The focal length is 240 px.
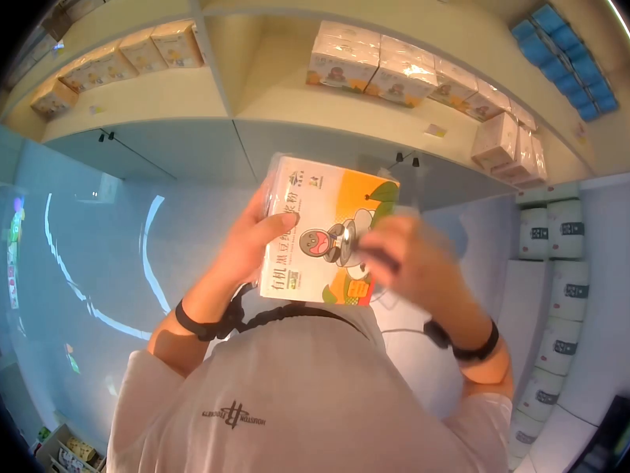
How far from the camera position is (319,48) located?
0.456 m

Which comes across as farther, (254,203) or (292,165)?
(254,203)

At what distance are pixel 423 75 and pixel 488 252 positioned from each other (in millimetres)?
1619

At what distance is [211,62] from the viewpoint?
0.546 m

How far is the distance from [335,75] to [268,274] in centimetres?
54.7

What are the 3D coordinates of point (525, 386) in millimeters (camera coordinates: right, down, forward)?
(1600, 1160, 1053)

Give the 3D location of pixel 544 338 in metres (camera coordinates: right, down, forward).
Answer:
(1.742, 0.780, 1.098)

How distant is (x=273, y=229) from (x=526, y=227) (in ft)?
7.032

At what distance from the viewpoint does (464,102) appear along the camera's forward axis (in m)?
0.607

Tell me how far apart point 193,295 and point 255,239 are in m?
0.129

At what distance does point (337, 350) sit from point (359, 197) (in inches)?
8.30

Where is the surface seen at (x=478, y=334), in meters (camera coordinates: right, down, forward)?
(0.209, 0.126, 0.241)

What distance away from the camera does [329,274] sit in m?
0.300

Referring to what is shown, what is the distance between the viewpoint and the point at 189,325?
30.4 cm

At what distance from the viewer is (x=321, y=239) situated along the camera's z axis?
290 mm

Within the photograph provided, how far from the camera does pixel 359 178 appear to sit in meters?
0.276

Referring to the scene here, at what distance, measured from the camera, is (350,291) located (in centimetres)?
31.0

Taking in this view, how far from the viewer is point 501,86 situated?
276mm

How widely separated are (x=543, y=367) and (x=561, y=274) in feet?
2.516
